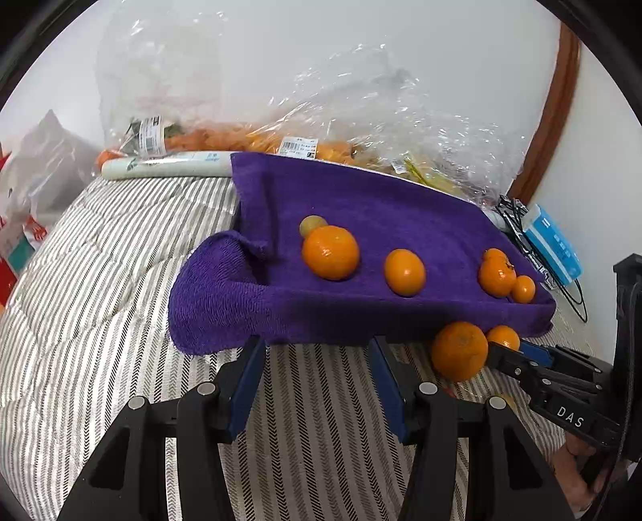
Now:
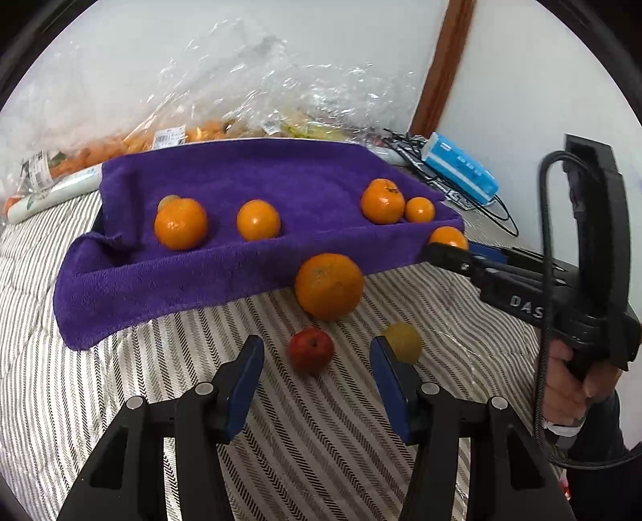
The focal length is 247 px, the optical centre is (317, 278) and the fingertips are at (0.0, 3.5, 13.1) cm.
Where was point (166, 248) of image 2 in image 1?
[313, 273]
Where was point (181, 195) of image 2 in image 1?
[327, 220]
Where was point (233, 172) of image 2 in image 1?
[366, 205]
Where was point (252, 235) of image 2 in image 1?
[401, 285]
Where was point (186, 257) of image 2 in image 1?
[345, 297]
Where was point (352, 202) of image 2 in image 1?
[470, 267]
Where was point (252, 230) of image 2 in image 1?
[401, 280]
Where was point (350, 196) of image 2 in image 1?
[469, 261]
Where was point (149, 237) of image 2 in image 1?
[287, 251]
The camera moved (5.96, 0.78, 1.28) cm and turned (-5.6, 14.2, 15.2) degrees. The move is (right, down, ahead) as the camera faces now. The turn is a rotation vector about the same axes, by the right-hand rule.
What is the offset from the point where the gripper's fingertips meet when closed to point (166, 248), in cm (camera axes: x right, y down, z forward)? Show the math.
Same point in image 1: (313, 273)
Lens distortion: too large to triangulate
Depth ≈ 16.1 cm
Right of the camera ≈ -11.4 cm
Down from the camera ≈ -2.2 cm
Offset = (right, down, depth) - fingertips = (-11.4, -2.2, 16.1) - (0.0, 3.5, 13.1) = (-11.4, -5.7, 3.0) cm
Would closing now pinch that exact spot? no
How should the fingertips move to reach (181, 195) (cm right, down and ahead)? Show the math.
Same point in image 1: (327, 220)
Lens distortion: too large to triangulate
Depth ≈ 21.2 cm
Right of the camera ≈ -13.7 cm
Down from the camera ≈ -8.3 cm
Offset = (right, down, depth) - fingertips = (-13.7, -8.3, 21.2) - (0.0, 3.5, 13.1) = (-13.7, -11.8, 8.1) cm
Would closing now pinch that exact spot? no
